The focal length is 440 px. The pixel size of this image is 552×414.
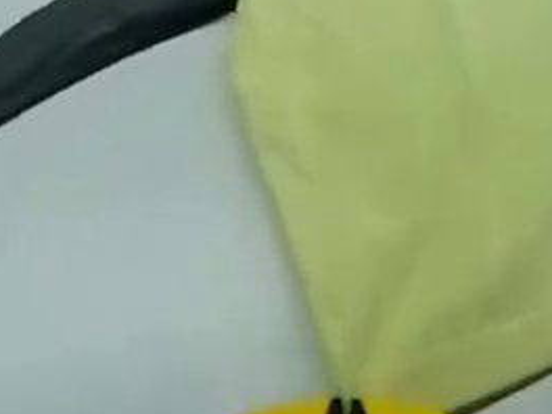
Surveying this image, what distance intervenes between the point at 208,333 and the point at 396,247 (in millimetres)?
77

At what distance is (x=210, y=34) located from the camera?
0.812 ft

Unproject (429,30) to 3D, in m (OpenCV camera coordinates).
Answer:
(0.087, -0.104, 0.231)

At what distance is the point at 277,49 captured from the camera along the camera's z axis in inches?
8.96

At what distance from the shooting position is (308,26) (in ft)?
0.777

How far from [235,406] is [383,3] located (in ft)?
0.770

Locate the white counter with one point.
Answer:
(51, 329)

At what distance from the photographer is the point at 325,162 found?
18.7 cm

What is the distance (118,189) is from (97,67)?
0.316ft

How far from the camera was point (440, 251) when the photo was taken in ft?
0.523

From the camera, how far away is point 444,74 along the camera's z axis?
8.30 inches

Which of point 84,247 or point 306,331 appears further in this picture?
point 84,247

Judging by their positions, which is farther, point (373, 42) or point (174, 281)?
point (373, 42)

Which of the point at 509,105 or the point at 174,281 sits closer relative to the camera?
the point at 174,281

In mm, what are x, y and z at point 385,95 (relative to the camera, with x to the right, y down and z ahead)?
(52, -54, 204)

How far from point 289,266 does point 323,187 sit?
0.037 m

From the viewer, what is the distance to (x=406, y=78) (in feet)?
0.687

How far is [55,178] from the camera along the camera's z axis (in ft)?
0.653
